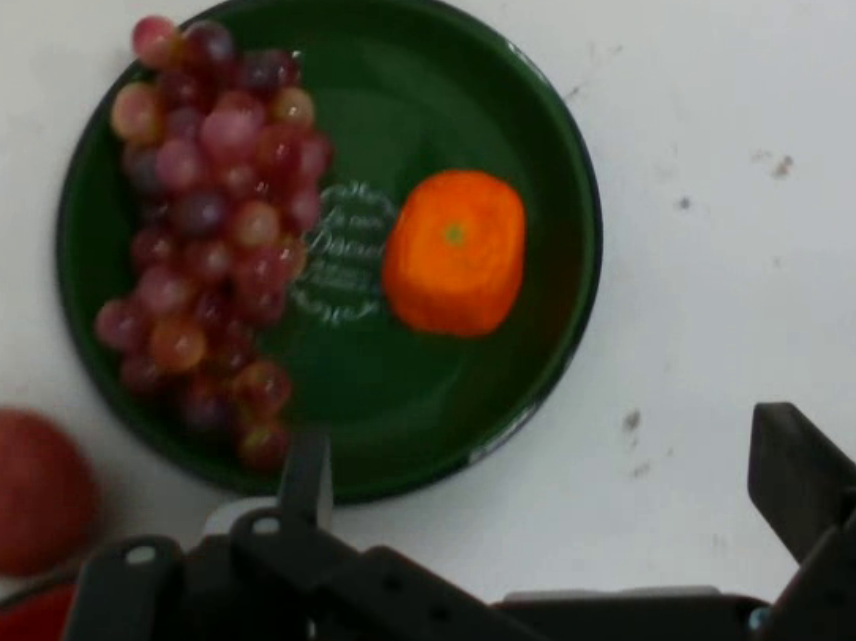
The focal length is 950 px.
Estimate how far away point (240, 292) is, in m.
0.359
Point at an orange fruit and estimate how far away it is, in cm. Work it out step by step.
Position in the image: (455, 251)
Edge pixels: (445, 333), (465, 170)
Apparent span = sqrt((465 - 445)^2 + (333 - 170)^2) = 164 px
Physical span ≈ 6.5 cm
Distance from the camera = focal length * physical span / apparent span = 950 * 6.5 / 164 = 37.7 cm
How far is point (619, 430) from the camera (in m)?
0.390
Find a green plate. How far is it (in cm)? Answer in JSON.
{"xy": [540, 127], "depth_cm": 40.4}
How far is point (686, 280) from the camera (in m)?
0.407
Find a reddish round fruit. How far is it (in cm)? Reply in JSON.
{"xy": [3, 490], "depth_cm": 33.6}
